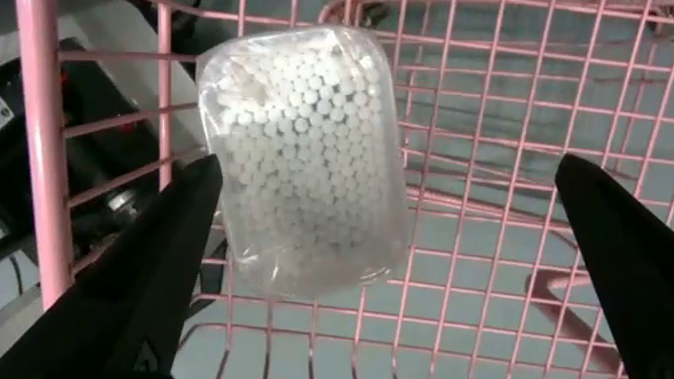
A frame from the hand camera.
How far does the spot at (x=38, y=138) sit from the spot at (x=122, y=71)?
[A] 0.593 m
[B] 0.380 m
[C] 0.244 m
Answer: A
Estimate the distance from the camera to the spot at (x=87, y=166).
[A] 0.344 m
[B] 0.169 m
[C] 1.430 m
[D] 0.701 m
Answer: D
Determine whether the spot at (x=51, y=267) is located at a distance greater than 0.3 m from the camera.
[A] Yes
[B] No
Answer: B
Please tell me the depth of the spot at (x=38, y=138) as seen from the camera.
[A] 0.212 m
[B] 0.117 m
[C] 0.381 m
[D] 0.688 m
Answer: B
